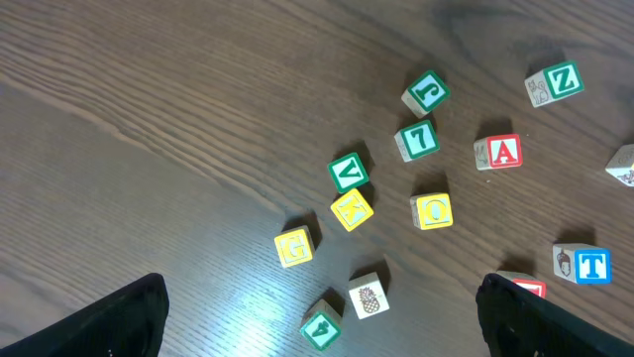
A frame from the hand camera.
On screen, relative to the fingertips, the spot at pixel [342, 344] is lower.
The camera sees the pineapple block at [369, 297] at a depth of 297 mm.
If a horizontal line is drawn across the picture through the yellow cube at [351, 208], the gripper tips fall below it.
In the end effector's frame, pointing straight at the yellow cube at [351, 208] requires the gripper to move down.
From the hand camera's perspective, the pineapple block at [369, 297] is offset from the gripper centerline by 156 mm down.
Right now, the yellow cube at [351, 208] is 207 mm from the gripper tips.
